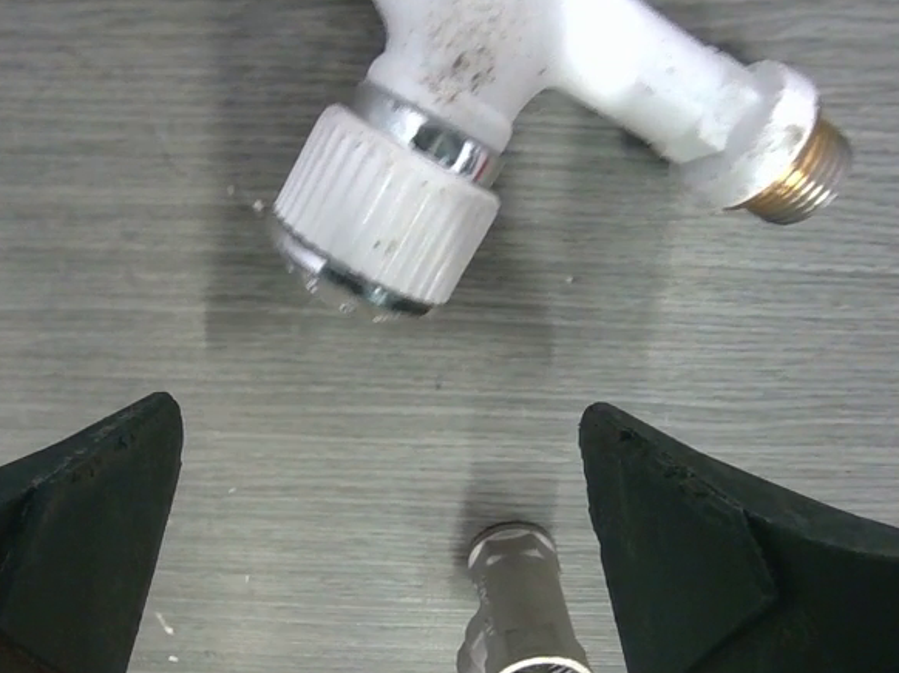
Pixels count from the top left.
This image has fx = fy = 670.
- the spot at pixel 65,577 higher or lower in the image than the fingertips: lower
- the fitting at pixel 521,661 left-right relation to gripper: right
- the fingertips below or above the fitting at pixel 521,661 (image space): above
